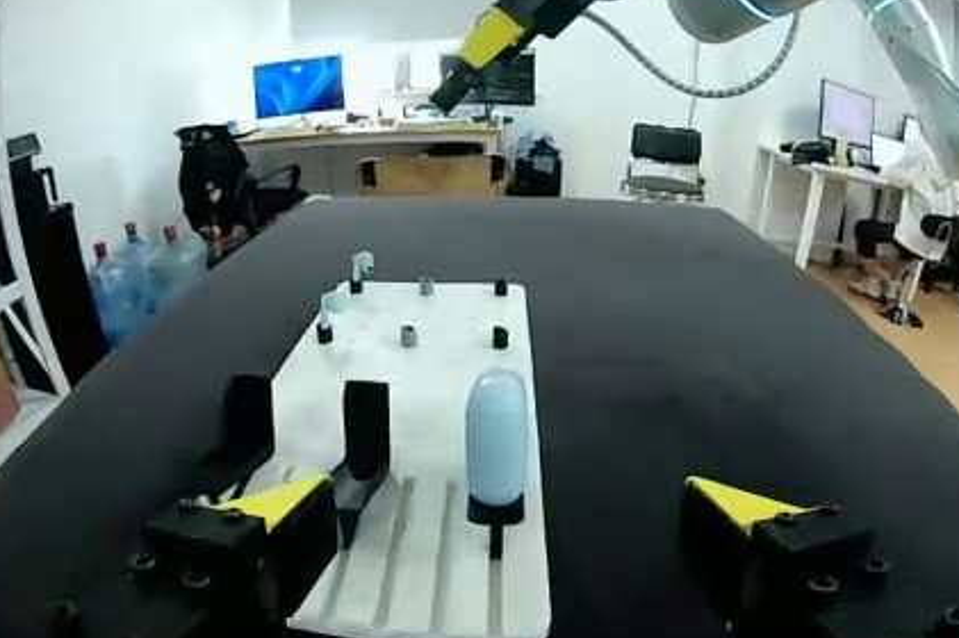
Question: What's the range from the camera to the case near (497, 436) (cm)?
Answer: 16.5cm

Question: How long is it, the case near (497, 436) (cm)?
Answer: 5.9cm

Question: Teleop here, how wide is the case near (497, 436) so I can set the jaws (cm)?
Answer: 2.2cm

